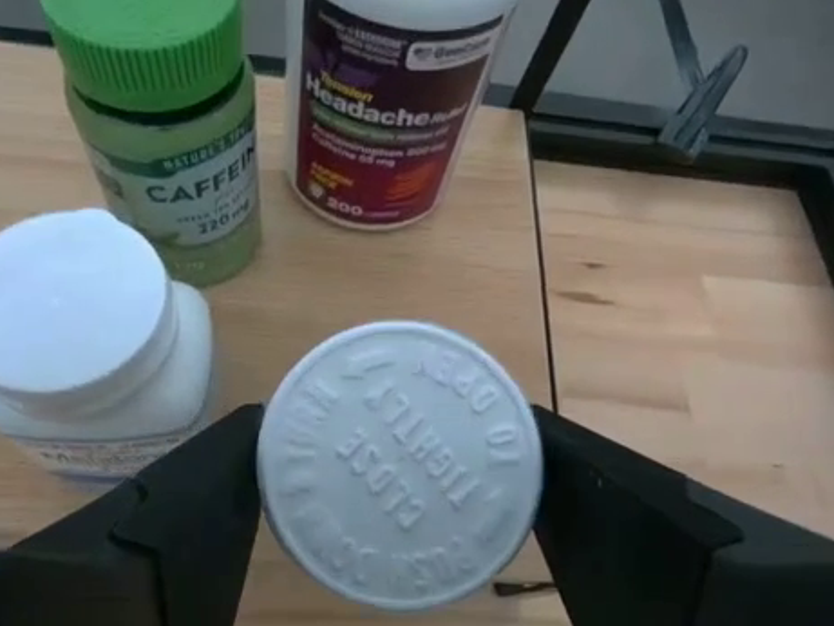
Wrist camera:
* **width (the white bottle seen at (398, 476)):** 4.4 centimetres
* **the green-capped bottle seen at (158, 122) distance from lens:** 14.0 centimetres
